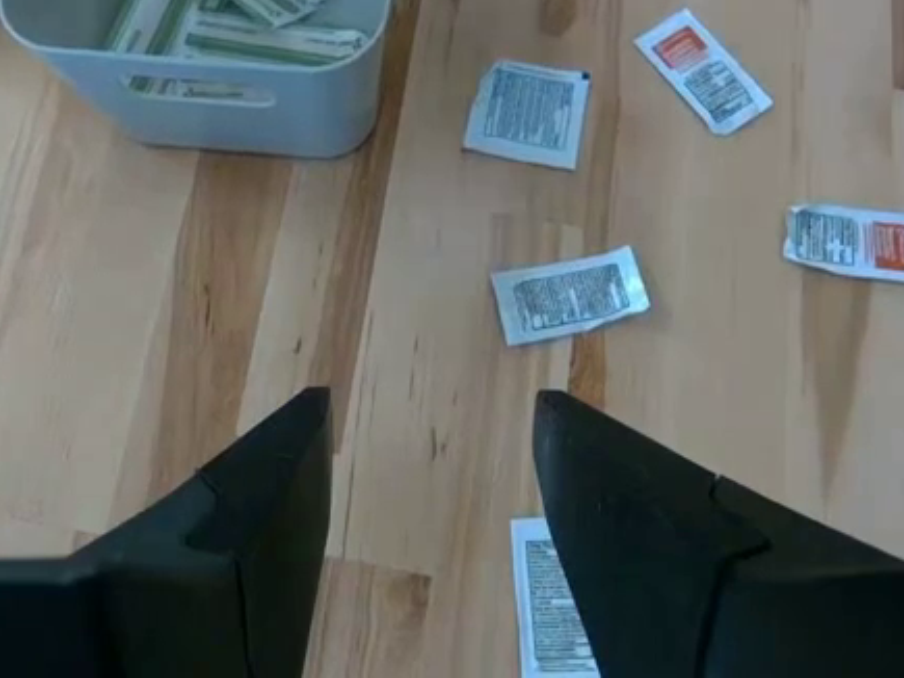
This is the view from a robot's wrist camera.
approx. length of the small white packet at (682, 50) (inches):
2.5
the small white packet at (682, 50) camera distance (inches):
12.3
